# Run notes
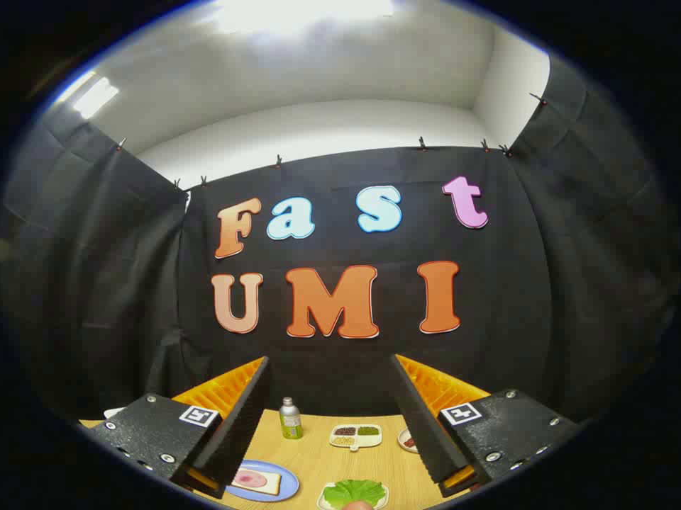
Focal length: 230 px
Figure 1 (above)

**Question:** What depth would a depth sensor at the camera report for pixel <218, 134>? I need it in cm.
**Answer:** 263.1 cm

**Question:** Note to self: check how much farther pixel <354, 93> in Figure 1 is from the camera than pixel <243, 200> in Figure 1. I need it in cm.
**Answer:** 112.1 cm

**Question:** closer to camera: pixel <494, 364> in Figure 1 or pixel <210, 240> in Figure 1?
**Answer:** Pixel <494, 364> in Figure 1

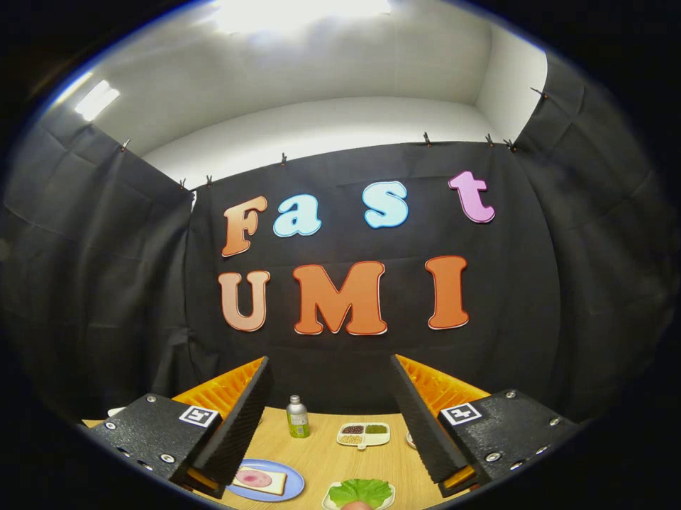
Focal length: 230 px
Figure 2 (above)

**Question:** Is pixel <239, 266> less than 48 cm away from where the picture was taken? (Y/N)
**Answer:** N

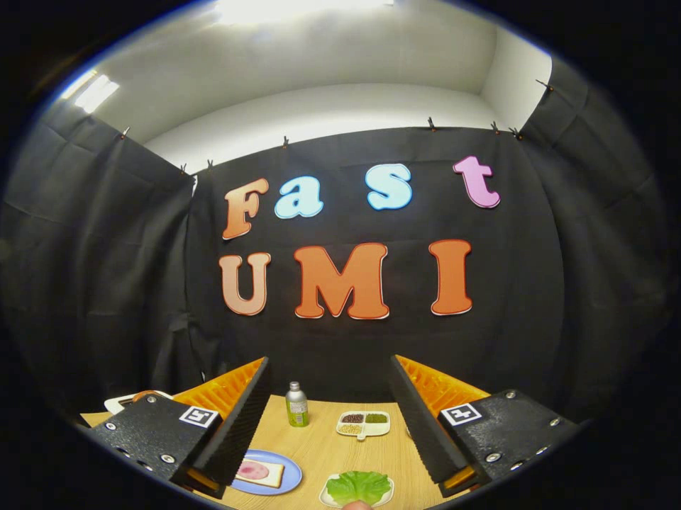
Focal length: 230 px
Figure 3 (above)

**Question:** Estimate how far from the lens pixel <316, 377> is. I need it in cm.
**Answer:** 83.9 cm

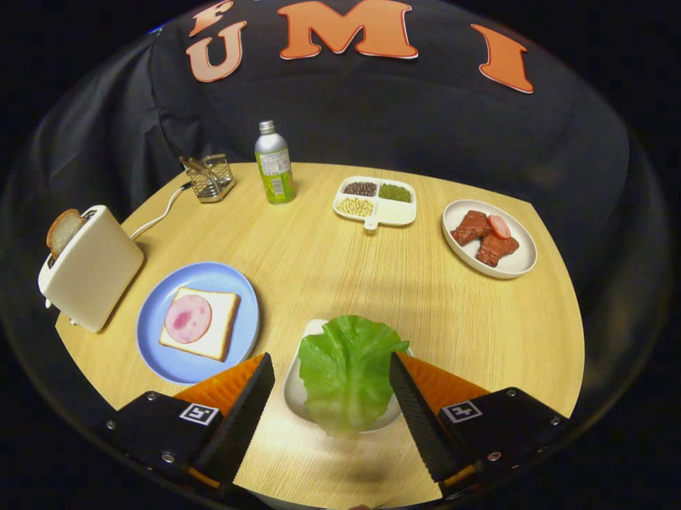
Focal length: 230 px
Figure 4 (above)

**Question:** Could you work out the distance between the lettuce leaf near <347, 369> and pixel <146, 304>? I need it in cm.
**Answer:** 32.0 cm

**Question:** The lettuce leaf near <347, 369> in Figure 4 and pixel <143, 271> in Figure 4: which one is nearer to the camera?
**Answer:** The lettuce leaf near <347, 369> in Figure 4

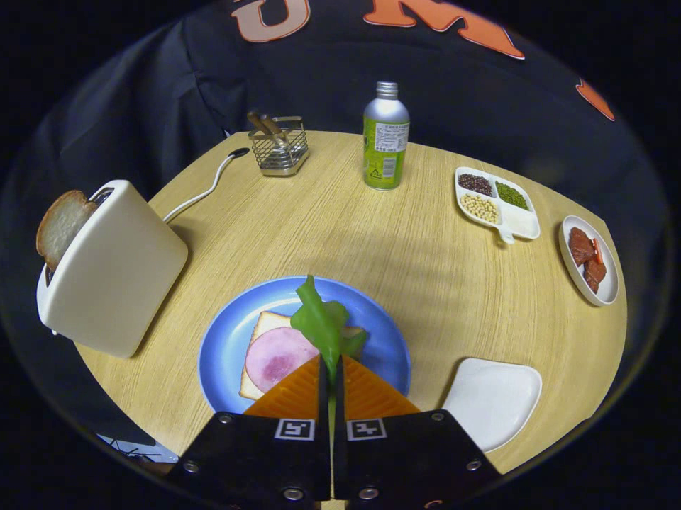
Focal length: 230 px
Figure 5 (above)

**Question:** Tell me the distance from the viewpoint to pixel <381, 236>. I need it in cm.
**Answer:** 31.1 cm

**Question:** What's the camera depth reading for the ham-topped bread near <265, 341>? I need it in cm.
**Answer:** 20.0 cm

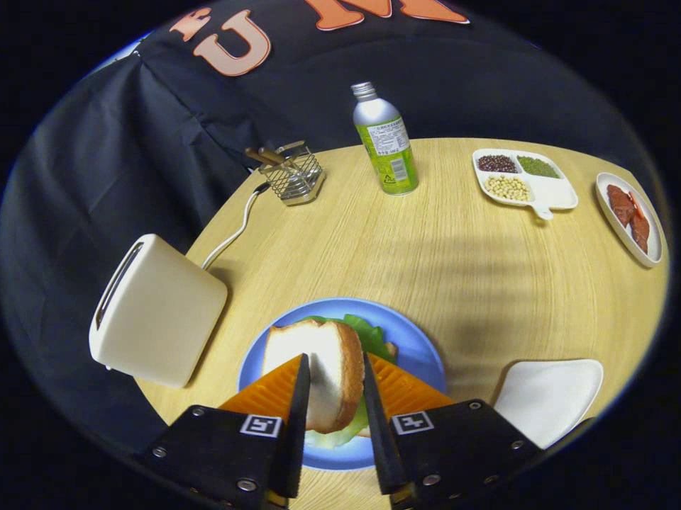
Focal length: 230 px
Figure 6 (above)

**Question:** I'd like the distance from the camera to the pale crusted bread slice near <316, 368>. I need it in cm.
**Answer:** 12.9 cm

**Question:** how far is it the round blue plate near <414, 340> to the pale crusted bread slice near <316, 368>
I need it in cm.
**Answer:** 9.4 cm

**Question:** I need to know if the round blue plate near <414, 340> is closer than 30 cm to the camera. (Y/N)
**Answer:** Y

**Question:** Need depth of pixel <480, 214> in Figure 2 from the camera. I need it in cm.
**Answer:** 90.1 cm

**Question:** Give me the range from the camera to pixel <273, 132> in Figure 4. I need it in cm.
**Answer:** 35.9 cm

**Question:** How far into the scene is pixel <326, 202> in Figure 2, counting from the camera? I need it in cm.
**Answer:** 109.0 cm

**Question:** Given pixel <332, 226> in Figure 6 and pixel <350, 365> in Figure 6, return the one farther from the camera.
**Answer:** Pixel <332, 226> in Figure 6

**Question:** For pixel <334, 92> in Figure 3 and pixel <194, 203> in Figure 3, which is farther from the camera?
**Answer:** Pixel <334, 92> in Figure 3

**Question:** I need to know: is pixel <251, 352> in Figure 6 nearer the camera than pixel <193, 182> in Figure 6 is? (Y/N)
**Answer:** Y

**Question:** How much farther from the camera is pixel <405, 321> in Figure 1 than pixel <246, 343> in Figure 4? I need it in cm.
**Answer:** 58.5 cm

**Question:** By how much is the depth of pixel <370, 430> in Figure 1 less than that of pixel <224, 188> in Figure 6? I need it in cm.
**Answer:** 37.2 cm

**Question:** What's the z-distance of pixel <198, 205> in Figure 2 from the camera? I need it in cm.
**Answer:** 140.3 cm

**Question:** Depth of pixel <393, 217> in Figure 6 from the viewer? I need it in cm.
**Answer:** 32.0 cm

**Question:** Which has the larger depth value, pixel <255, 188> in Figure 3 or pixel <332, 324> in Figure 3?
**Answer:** Pixel <255, 188> in Figure 3

